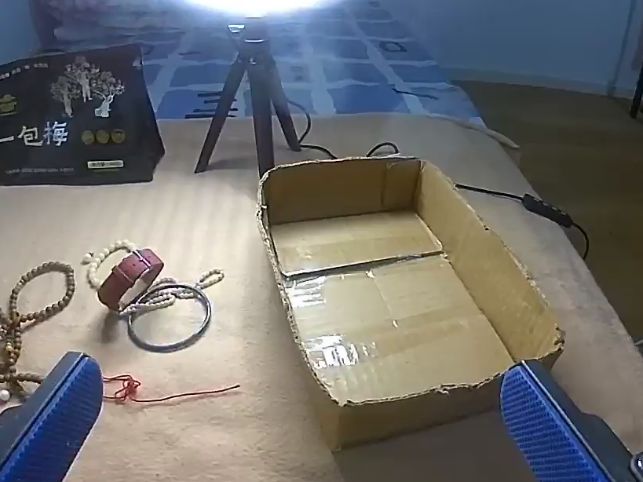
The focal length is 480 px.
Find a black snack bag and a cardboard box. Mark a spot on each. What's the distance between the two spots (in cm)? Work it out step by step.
Black snack bag: at (60, 118), depth: about 52.2 cm
Cardboard box: at (409, 306), depth: about 38.5 cm
Gap across the image: about 42.2 cm
Depth gap = 52.2 - 38.5 = 13.7 cm
Total distance = sqrt(gap across the image^2 + depth gap^2) = sqrt(42.2^2 + 13.7^2) = 44.4 cm
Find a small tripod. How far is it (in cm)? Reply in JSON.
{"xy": [256, 65], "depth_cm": 47.9}
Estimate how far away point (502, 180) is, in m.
0.566
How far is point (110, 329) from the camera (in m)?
0.367
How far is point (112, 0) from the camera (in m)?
1.084
